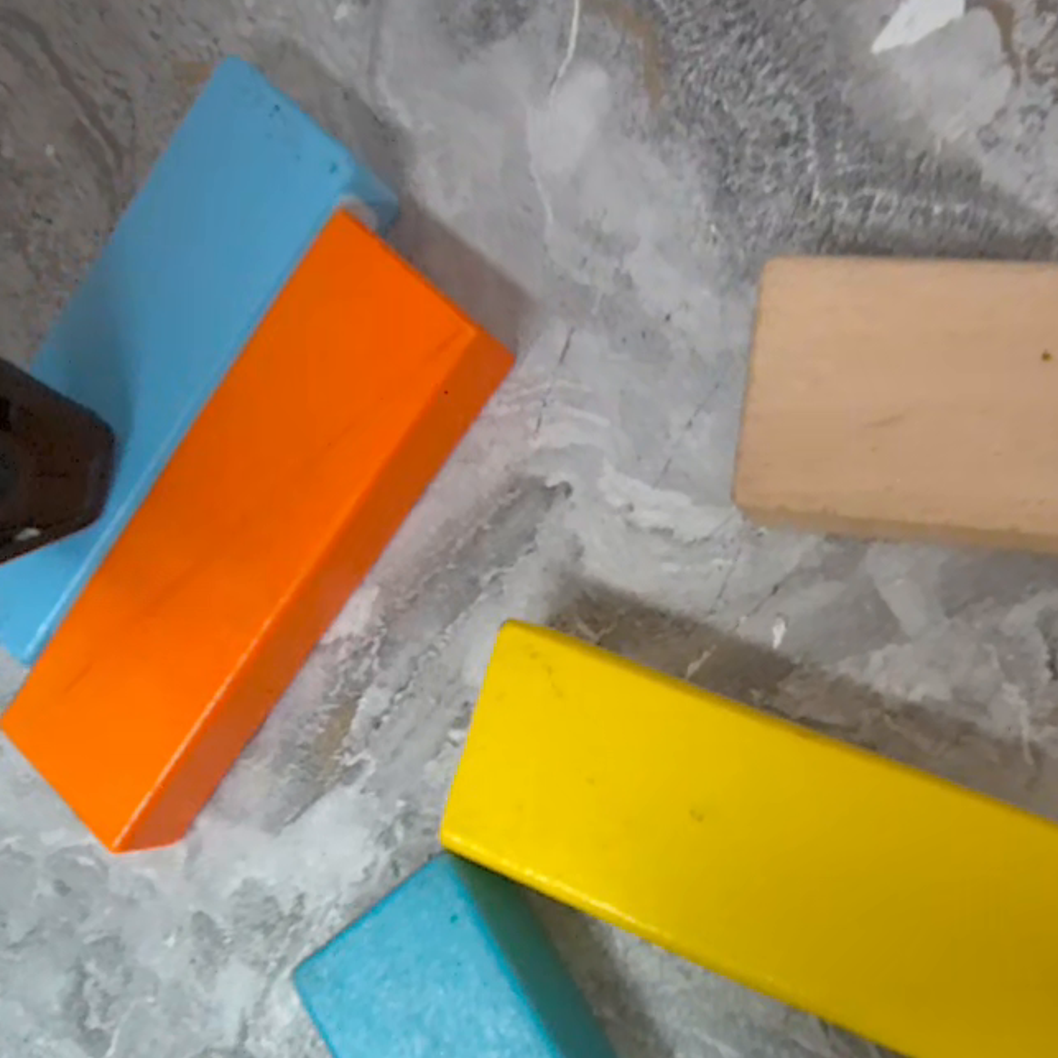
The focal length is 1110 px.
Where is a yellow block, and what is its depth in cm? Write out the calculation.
Location: (910, 907)
Edge pixels: (773, 995), (870, 755)
Size in the image = sqrt((870 - 773)^2 + (995 - 755)^2) = 259 px
Physical size ≈ 3.0 cm
Depth = focal length * physical size / size in the image = 1110 * 3.0 / 259 = 12.9 cm
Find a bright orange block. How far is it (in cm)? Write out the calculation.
Location: (362, 380)
Edge pixels: (68, 802), (426, 283)
Size in the image = sqrt((426 - 68)^2 + (802 - 283)^2) = 630 px
Physical size ≈ 8.8 cm
Depth = focal length * physical size / size in the image = 1110 * 8.8 / 630 = 15.5 cm
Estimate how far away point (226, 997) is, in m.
0.171
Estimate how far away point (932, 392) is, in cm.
13.3
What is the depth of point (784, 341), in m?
0.138
